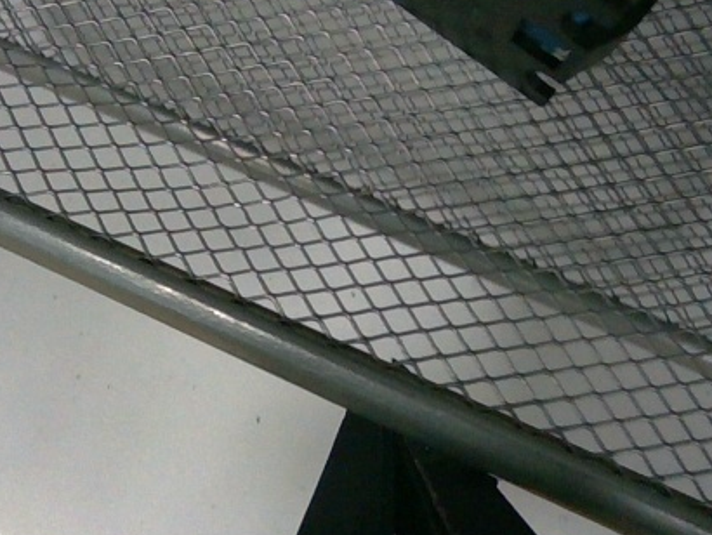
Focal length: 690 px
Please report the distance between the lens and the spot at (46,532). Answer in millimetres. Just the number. 176
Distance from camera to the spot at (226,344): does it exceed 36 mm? Yes.
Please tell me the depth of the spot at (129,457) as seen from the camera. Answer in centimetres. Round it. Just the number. 18
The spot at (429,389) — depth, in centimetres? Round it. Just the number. 8
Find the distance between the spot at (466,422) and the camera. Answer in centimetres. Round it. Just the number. 8
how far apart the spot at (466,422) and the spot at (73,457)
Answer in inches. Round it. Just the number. 5
